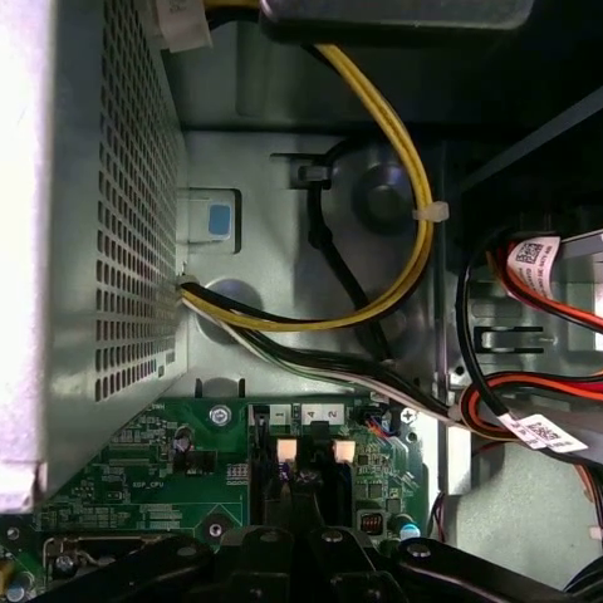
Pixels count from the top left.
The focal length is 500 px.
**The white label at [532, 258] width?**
1.2 centimetres

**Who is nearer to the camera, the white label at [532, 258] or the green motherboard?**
the white label

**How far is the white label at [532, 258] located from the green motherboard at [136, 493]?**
15.7 centimetres

